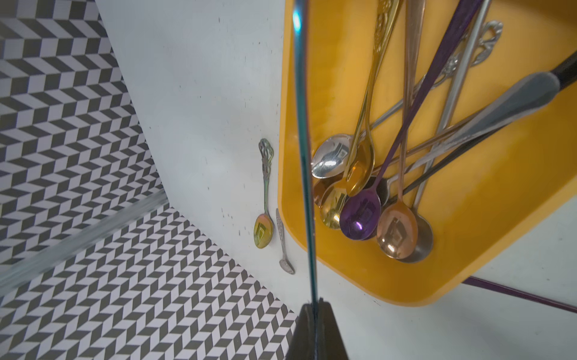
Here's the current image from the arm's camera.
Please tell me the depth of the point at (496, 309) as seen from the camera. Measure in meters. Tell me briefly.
Roughly 0.217 meters from the viewpoint.
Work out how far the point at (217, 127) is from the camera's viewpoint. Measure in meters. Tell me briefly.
That's 0.335 meters.
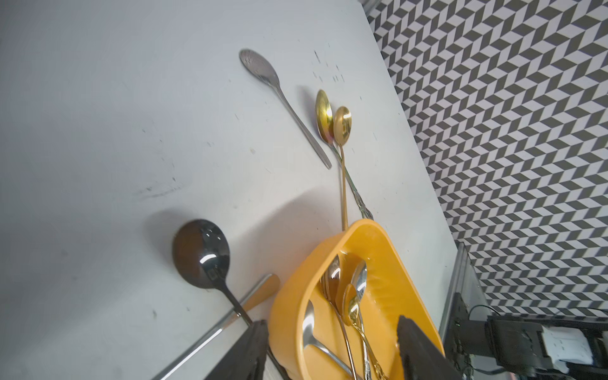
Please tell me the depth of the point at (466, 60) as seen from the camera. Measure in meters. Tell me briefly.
Roughly 0.538 meters from the viewpoint.
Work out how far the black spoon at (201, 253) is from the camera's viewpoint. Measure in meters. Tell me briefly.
That's 0.157 meters.
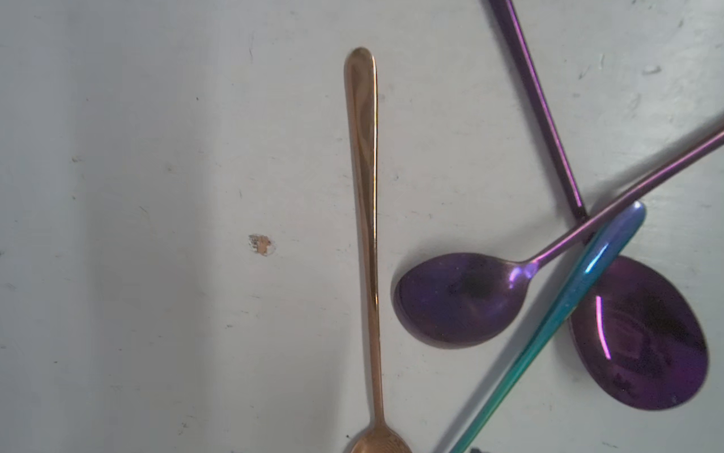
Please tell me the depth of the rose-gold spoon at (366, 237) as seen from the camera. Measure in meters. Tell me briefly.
Roughly 0.162 meters from the viewpoint.
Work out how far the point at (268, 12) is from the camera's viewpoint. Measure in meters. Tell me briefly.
That's 0.151 meters.
